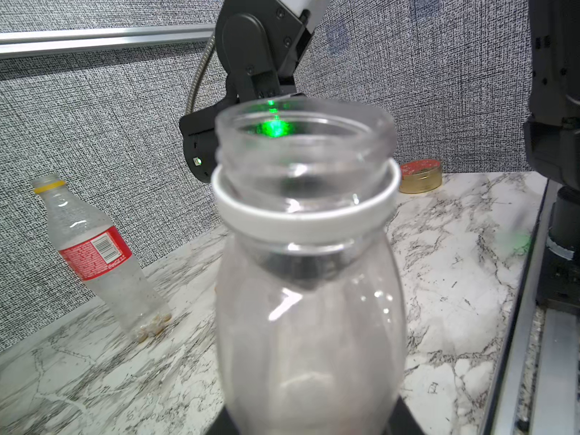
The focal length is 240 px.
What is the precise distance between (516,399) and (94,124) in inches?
32.31

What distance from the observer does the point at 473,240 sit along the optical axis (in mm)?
325

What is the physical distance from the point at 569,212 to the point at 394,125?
1.542 feet

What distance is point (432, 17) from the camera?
19.10 inches

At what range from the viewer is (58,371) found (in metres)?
0.386

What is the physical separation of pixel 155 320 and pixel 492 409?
1.368 ft

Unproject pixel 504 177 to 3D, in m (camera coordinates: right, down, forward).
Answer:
(0.417, -0.072, 0.436)

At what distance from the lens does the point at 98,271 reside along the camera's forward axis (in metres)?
0.342

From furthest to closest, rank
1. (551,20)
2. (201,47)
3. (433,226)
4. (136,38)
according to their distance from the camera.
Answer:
(201,47)
(136,38)
(433,226)
(551,20)

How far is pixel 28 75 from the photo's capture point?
53.1cm

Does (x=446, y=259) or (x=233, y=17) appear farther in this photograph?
(x=446, y=259)

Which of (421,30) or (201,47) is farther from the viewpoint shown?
(201,47)

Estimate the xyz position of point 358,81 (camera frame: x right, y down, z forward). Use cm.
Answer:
(19.2, -35.0, 66.2)

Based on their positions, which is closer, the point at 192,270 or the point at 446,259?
the point at 446,259

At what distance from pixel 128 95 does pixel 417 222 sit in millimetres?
706

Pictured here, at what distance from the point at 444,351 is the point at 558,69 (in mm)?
246

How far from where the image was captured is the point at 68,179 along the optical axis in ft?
1.946

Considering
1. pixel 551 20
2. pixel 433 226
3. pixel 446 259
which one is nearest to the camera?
pixel 551 20

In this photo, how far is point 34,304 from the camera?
0.571 metres

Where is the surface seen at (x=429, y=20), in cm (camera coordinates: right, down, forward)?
(29.3, -38.8, 49.0)

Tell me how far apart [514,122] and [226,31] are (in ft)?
1.872

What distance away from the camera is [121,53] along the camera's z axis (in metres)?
0.611

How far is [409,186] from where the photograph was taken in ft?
1.649
